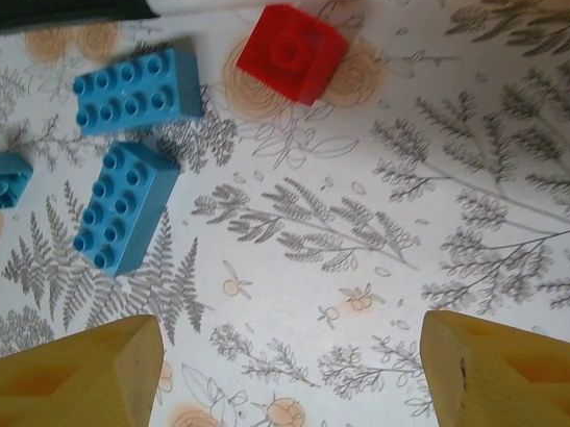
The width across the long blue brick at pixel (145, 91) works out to 3 centimetres.
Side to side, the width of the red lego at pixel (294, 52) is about 4 centimetres.
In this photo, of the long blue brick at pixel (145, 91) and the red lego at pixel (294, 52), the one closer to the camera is the red lego.
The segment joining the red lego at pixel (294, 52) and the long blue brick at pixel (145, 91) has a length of 8 centimetres.
